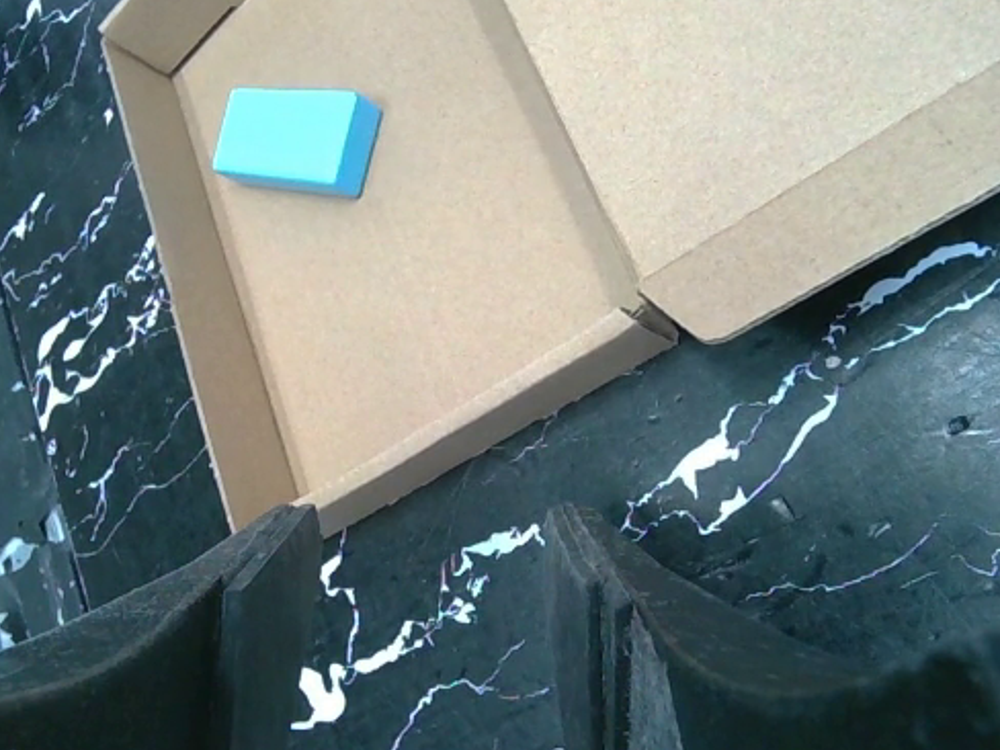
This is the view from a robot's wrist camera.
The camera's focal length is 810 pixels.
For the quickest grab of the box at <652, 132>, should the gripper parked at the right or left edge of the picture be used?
right

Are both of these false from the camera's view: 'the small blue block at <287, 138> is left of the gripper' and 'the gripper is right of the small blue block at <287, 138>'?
no

